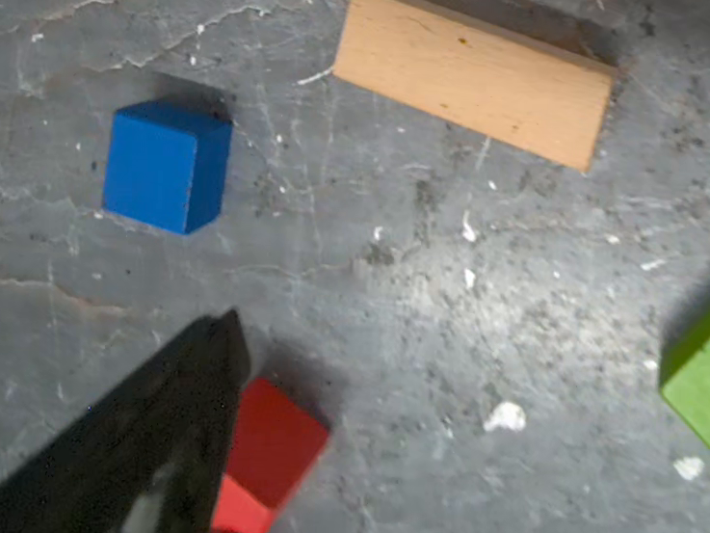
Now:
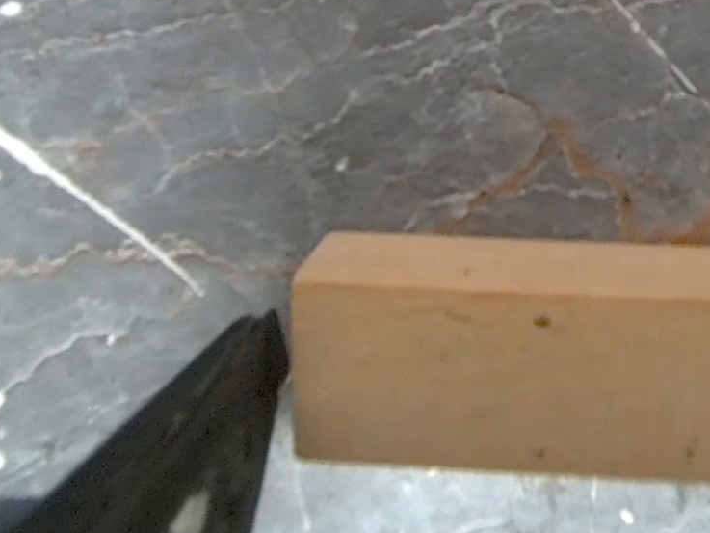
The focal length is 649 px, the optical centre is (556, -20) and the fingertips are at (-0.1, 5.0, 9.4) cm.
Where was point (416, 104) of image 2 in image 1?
out of view
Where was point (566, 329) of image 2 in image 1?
[472, 47]
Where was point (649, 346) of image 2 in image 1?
[514, 67]
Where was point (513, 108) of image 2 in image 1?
out of view
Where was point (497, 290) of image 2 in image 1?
[445, 20]
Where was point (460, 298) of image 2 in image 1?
[427, 17]
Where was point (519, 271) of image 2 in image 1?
[464, 20]
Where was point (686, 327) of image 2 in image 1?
[534, 63]
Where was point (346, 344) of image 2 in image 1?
[369, 24]
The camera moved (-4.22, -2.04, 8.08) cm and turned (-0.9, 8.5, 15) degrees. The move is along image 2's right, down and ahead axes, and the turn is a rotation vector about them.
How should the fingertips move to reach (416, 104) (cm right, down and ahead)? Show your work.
Match in image 1: out of view, so can't triangulate
Depth by eye ≈ 9.9 cm
Right of the camera = (x - centre x) * depth / focal length = (416 - 556) * 9.9 / 649 = -2.1 cm
Down from the camera = (y - centre y) * depth / focal length = (104 - (-20)) * 9.9 / 649 = 1.9 cm
From the fingertips = (right, down, depth) - fingertips = (-2.1, 1.9, 9.9) - (-0.1, 5.0, 9.4) = (-2.0, -3.1, 0.5) cm
Would the fingertips close on that exact spot? no
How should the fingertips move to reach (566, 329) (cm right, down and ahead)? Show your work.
Match in image 1: (472, 47)
Lens distortion: small
Corrected for the turn = (472, 47) rotated by (0.9, -8.5, -15) degrees = (393, 71)
Shift in y = 71 - 329 = -258 px
Pixels from centre = 71 - (-20) = 91 px
Depth = (focal length * move down - pixels from centre * move ahead) / shift = (649 * (-2.04) - 91 * 8.08) / (-258) = (-1323.96 - 735.28) / (-258) = -2059.24 / (-258) = 8.0 cm
Right of the camera ≈ 0.1 cm
Down from the camera ≈ 4.0 cm
From the fingertips = (right, down, depth) - fingertips = (0.1, 4.0, 8.0) - (-0.1, 5.0, 9.4) = (0.2, -1.0, -1.4) cm
Would the fingertips close on that exact spot? maybe
